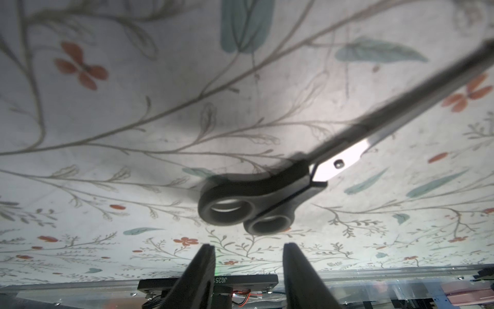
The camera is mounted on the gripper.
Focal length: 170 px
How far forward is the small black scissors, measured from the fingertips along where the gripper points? 0.8 cm
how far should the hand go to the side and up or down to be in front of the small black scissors right: 0.8 cm; up: 2.5 cm
